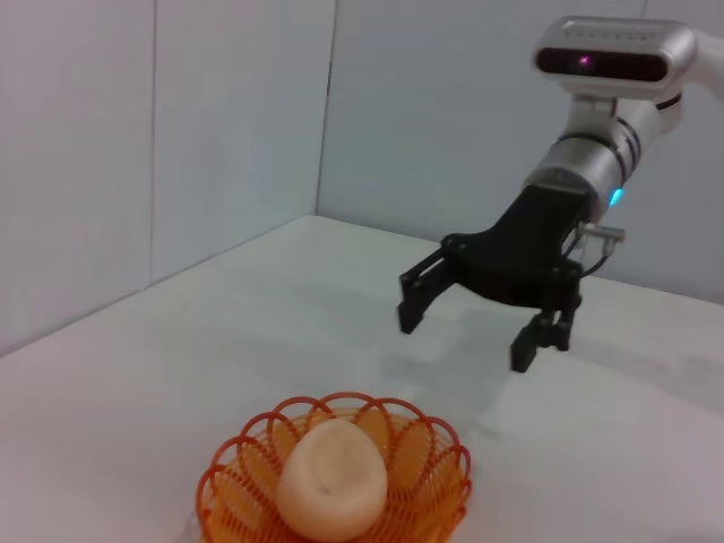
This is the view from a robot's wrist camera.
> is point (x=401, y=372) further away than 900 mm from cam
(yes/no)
no
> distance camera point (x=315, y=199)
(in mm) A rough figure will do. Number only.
1008
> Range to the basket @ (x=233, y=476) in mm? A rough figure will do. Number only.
388
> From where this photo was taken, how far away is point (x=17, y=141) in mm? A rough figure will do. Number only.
500
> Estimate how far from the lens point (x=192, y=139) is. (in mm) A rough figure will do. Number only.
690
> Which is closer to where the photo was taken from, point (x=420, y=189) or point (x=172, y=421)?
point (x=172, y=421)
